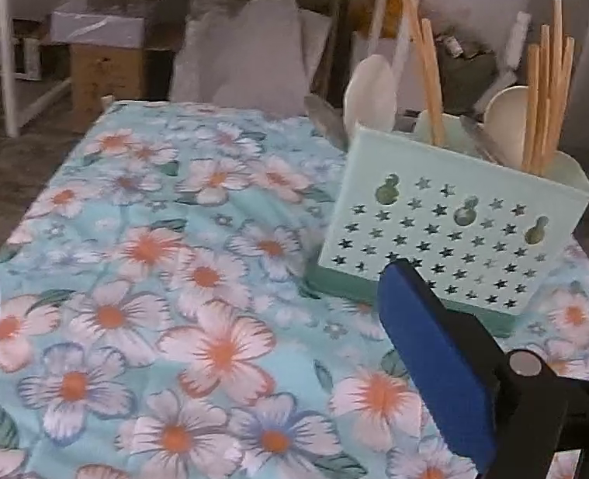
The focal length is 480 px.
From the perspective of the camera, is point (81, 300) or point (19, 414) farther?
point (81, 300)

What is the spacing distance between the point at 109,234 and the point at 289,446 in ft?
0.697

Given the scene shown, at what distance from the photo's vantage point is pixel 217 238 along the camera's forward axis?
1.218 feet

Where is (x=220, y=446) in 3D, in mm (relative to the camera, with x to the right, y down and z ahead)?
(-35, 118, 250)

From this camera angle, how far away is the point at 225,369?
0.292 meters

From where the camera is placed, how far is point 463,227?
0.324 meters

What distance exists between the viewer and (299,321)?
33.1cm

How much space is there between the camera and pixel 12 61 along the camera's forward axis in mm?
1157

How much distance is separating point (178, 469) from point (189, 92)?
4.679 ft

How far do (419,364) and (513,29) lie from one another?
2.406 meters

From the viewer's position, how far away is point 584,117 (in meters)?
1.811

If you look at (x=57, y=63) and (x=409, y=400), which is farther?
(x=57, y=63)

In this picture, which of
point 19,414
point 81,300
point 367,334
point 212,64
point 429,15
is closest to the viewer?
point 19,414

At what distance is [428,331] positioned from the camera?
0.097 metres

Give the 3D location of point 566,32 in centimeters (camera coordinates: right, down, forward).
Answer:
(126.6, -80.5, 173.9)

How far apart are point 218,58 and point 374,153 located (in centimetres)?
132.9

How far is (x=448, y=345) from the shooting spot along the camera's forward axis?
89 millimetres

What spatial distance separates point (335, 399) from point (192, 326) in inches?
4.05

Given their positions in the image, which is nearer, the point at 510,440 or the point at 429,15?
the point at 510,440

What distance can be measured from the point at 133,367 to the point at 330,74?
1.764 metres

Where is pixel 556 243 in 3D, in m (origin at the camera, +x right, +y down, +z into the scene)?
(0.196, 0.013, 0.317)

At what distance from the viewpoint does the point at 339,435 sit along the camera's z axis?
27.5 cm

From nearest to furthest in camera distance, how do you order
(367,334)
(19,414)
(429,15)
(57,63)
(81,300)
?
(19,414) → (81,300) → (367,334) → (57,63) → (429,15)
